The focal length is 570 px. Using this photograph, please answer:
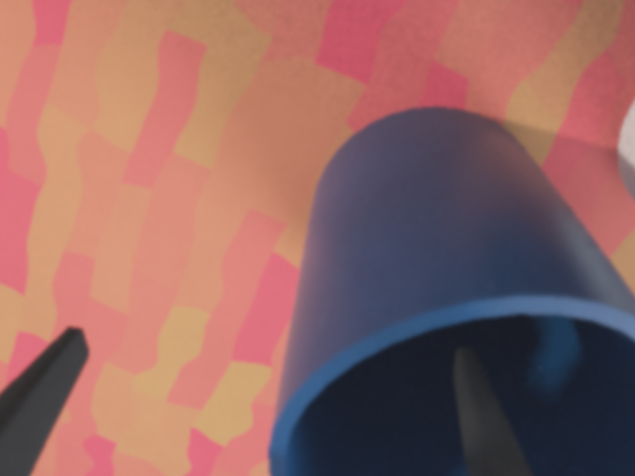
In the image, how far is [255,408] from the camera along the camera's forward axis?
0.227m

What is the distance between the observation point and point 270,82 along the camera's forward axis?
0.163 metres

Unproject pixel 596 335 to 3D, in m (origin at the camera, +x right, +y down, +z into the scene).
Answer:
(0.068, 0.026, 0.127)

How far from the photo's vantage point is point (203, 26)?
156 millimetres

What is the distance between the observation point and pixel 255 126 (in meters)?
0.170

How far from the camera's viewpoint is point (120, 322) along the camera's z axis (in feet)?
0.695

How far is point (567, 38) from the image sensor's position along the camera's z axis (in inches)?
5.87

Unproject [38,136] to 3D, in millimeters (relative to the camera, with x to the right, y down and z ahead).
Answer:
(-97, -32, 177)

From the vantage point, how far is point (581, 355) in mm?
132

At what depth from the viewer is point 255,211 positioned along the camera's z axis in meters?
0.184

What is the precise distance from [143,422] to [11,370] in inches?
2.60
